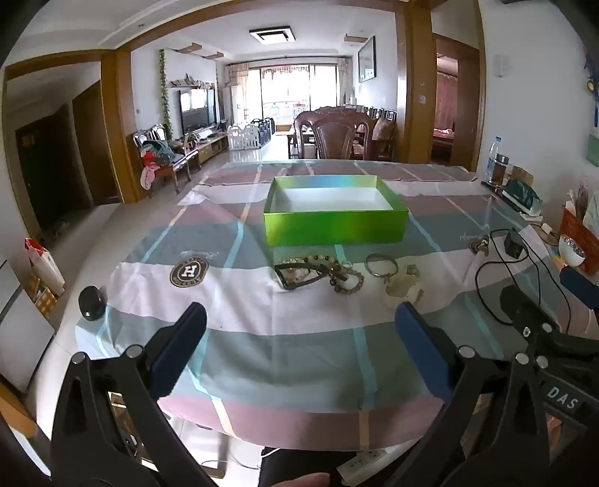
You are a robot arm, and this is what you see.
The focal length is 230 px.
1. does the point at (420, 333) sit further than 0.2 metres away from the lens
No.
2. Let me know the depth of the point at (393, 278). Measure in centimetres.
35 centimetres.
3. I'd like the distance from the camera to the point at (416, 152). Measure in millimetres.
2197 millimetres.
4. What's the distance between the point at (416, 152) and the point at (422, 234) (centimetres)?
221 centimetres.
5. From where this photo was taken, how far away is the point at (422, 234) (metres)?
0.47 metres.
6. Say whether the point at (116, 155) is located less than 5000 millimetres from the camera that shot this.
Yes.
